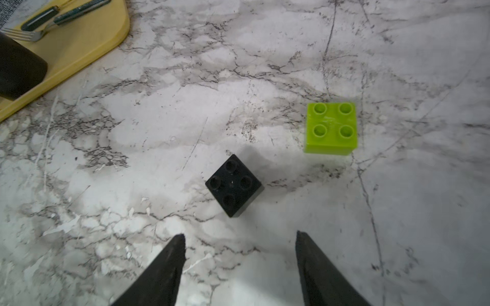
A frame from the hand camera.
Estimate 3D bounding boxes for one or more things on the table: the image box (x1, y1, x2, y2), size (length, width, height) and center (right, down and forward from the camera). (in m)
- green toy block: [304, 103, 357, 155], [0.032, 0.031, 0.024], [0.061, -0.015, 0.128] m

